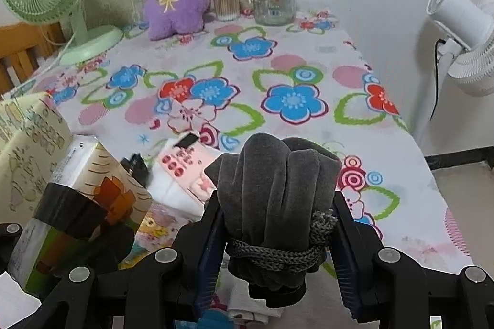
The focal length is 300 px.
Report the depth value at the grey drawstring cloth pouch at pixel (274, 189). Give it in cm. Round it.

9 cm or so.

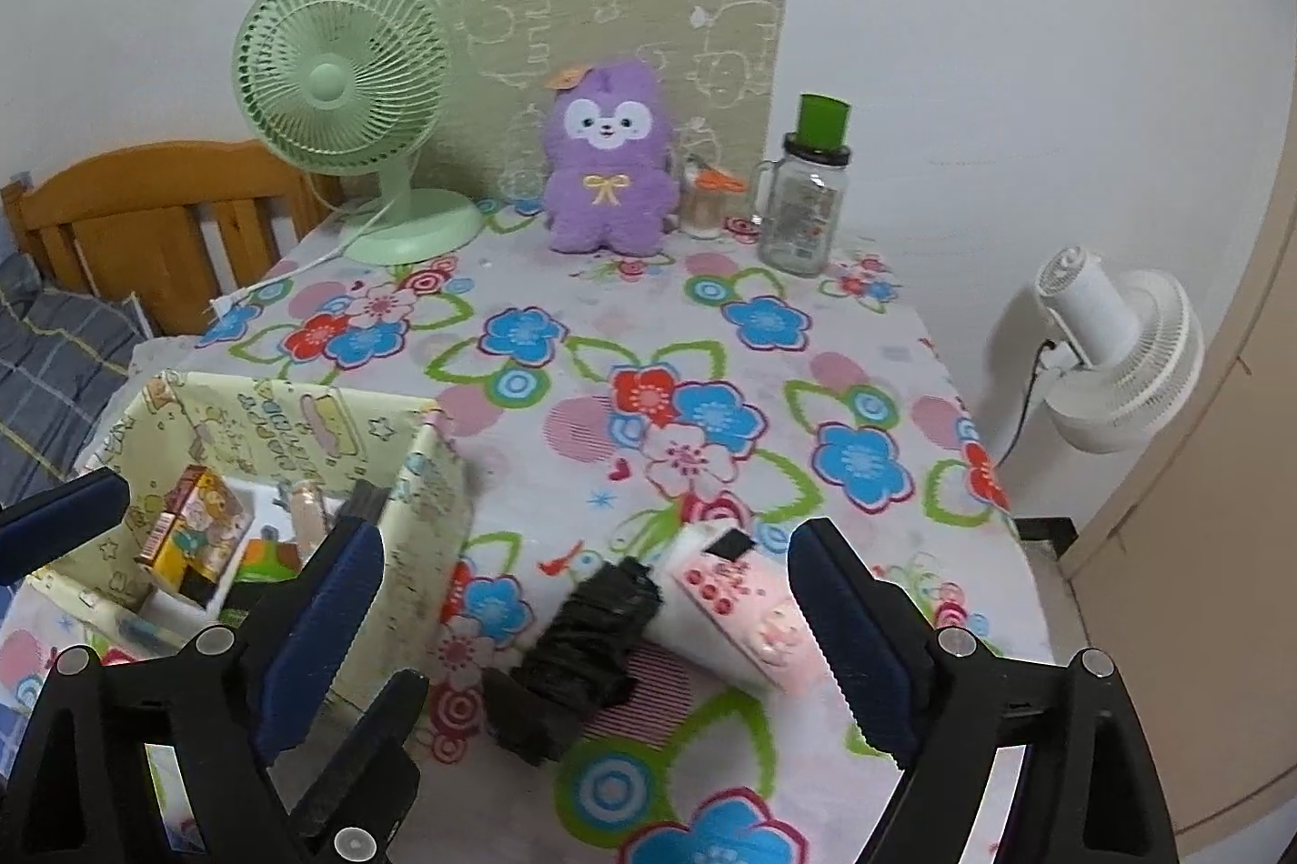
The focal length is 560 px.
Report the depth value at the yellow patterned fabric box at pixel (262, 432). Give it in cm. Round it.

28 cm or so.

